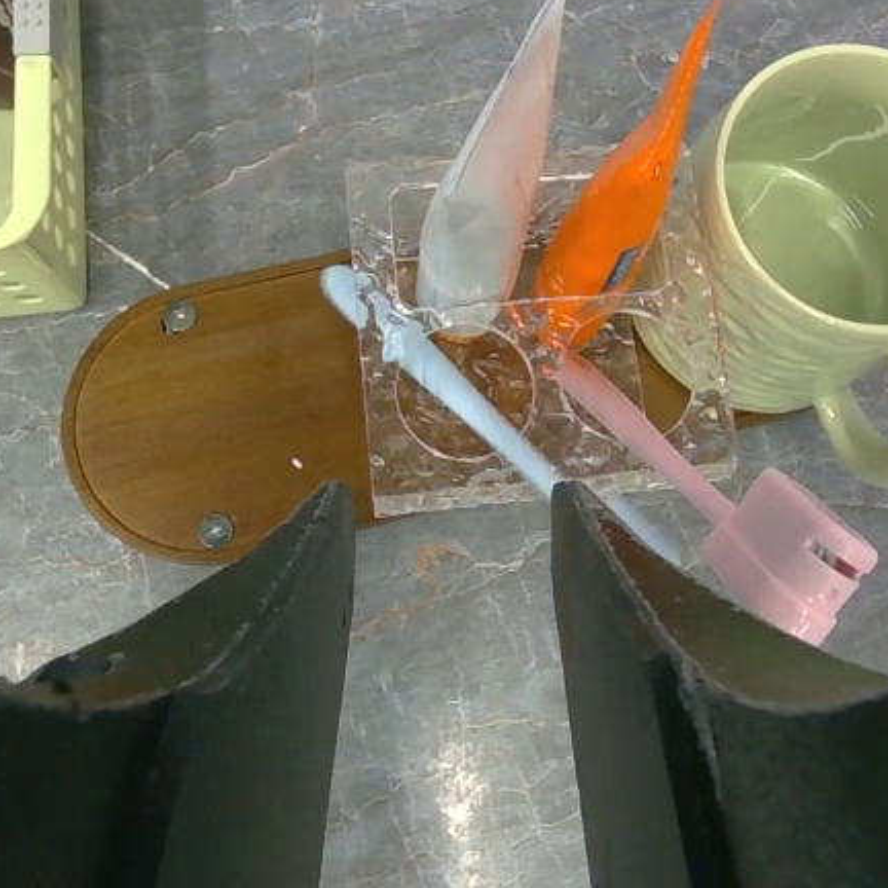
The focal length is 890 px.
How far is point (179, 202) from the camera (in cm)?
35.7
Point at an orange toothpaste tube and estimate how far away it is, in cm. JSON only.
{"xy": [597, 251], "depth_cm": 23.3}
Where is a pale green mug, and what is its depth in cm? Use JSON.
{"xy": [849, 177], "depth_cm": 32.2}
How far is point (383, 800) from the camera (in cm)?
31.3
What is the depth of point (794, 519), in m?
0.152
